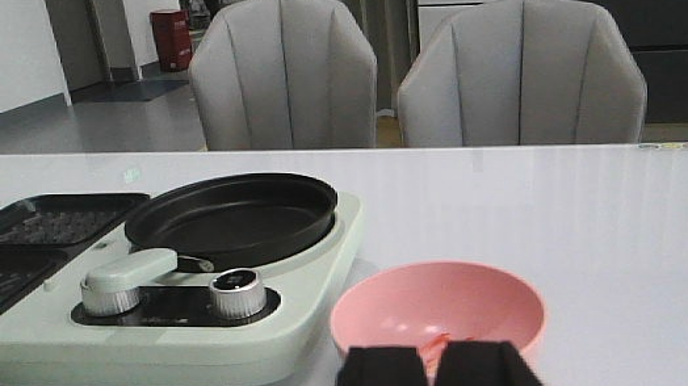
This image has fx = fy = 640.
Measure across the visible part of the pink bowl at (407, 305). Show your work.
Actual size ≈ 12.9 cm
Edge pixels: (335, 306), (544, 313)
Apparent size = √((544 - 335)² + (313 - 306)²) = 209 px
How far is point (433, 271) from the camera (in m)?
0.451
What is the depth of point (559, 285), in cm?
54.0
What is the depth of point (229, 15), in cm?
174.0
